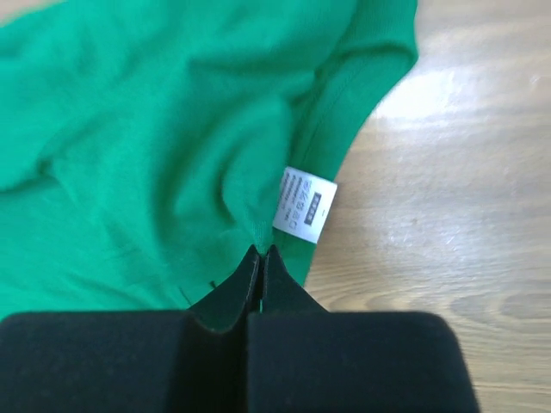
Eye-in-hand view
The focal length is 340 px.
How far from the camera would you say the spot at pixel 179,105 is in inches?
6.0
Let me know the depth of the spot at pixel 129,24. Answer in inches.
6.2
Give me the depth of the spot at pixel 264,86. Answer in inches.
6.2
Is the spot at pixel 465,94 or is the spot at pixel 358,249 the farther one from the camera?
spot at pixel 358,249
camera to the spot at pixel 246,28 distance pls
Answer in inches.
5.8
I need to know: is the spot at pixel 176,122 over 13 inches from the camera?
Nope
